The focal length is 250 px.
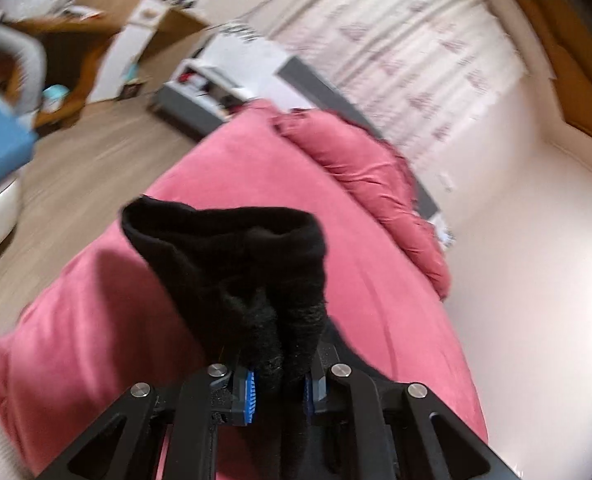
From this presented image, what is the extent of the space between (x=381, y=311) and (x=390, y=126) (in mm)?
1732

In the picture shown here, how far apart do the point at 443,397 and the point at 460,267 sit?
6.730ft

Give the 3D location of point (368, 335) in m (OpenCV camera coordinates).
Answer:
(0.147, 0.188, 0.466)

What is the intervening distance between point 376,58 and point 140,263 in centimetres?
201.6

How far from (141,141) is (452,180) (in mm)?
2540

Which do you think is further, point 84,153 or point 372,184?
point 372,184

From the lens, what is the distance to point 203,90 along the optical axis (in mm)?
1448

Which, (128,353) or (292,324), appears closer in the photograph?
(292,324)

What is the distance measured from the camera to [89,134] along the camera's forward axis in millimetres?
843

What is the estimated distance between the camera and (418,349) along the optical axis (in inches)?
24.87

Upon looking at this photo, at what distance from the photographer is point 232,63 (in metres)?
1.45

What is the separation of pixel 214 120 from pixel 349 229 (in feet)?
3.70

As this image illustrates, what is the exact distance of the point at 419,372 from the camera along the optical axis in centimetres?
54.1

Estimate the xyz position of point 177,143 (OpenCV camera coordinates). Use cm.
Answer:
(-71.7, -60.6, 135.5)

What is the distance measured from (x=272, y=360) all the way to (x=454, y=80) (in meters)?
2.38

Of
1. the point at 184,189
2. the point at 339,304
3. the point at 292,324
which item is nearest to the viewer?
the point at 292,324

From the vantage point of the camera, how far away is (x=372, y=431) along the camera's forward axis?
4.5 cm

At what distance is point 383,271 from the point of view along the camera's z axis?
821 millimetres

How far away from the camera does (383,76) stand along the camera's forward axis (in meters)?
1.55

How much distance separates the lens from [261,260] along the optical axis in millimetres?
80

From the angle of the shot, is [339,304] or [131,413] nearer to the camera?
[131,413]

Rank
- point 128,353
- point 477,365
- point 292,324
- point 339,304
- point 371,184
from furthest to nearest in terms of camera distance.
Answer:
point 477,365, point 371,184, point 339,304, point 128,353, point 292,324

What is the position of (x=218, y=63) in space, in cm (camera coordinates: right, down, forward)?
(-53.2, -129.7, 144.1)
